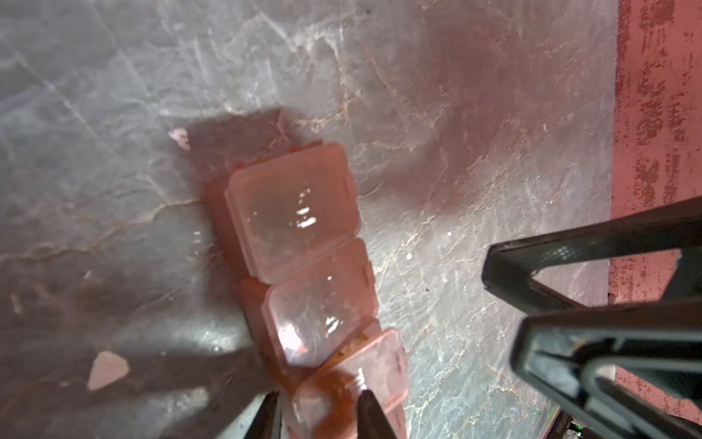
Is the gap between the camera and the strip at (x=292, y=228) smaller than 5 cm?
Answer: no
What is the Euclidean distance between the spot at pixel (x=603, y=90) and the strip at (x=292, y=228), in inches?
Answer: I'd say 19.4 in.
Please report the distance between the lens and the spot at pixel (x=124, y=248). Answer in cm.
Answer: Close to 7.2 cm.
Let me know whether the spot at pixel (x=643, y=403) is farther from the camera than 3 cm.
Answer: yes
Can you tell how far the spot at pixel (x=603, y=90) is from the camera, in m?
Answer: Somewhere near 0.419 m.
